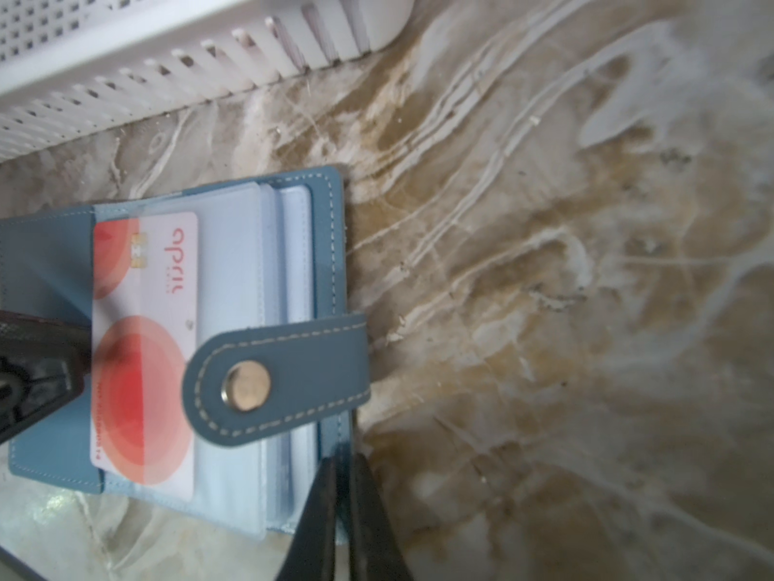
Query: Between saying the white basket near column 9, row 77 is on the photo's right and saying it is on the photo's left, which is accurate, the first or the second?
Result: the second
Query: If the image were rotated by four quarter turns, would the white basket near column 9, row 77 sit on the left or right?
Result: left
